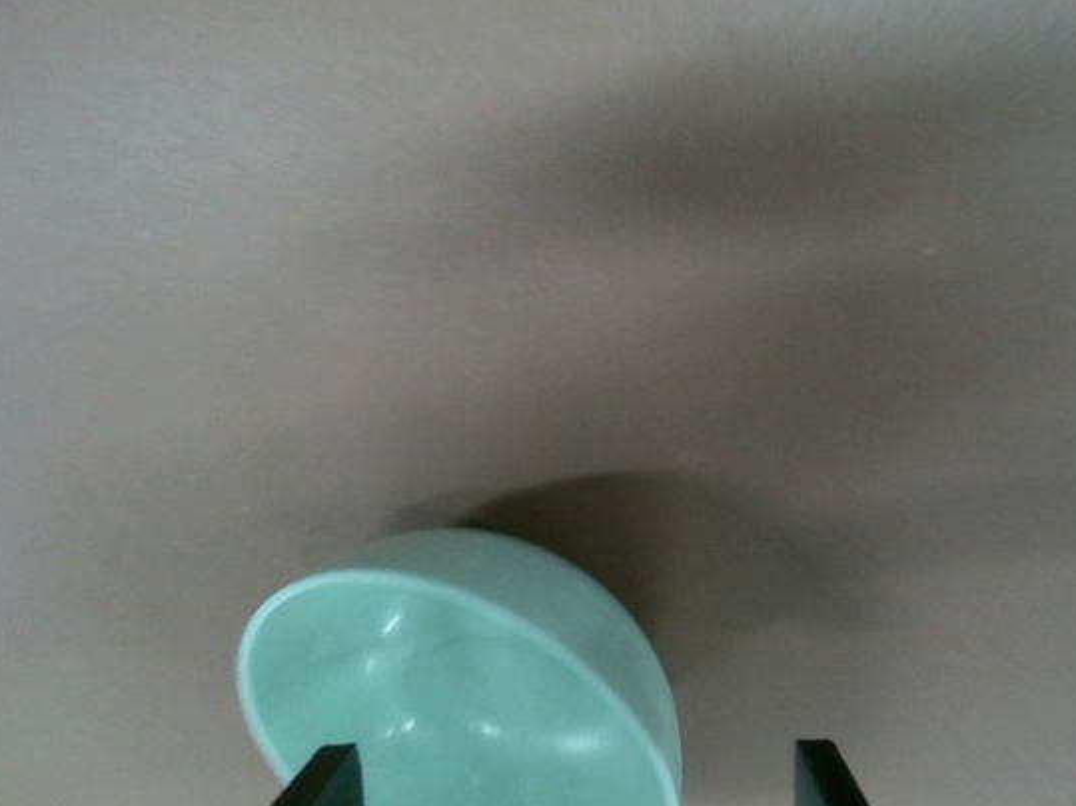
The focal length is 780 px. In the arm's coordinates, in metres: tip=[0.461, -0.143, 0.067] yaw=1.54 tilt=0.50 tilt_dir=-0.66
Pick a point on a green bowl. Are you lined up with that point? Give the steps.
Green bowl: at (502, 699)
Spot straight below the gripper: (620, 665)
Error right in the picture ~ -0.057 m
Error up in the picture ~ -0.066 m
Picture right, in the arm's axes = (cos(yaw), sin(yaw)) = (cos(1.54), sin(1.54)) = (0.031, 1.000)
Picture up, in the arm's axes = (-sin(yaw), cos(yaw)) = (-1.000, 0.031)
Move = error right * picture right + error up * picture up = -0.057 * (0.031, 1.000) + (-0.066) * (-1.000, 0.031) = (0.064, -0.059) m
Target = tip + move = (0.461, -0.143) + (0.064, -0.059) = (0.525, -0.202) m
Length of the move = sqrt(0.064**2 + (-0.059)**2) = 0.087 m
Lined up (within 0.02 m)? 0.087 >= 0.02, so no
